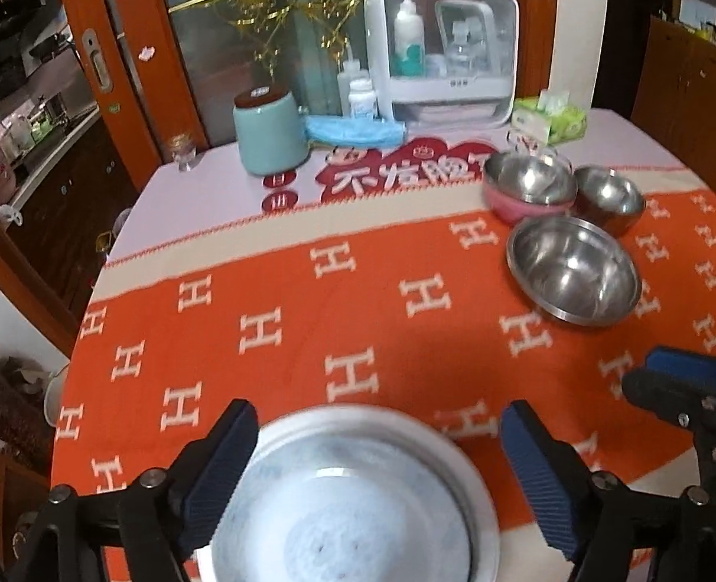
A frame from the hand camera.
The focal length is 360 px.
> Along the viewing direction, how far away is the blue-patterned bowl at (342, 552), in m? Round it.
0.21 m
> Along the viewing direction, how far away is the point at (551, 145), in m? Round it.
0.57 m
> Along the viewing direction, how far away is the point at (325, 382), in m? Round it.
0.32 m
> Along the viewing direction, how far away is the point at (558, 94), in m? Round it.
0.55 m
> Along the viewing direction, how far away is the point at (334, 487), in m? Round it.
0.24 m
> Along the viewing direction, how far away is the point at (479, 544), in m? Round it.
0.20 m
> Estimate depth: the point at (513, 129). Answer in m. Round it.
0.62 m
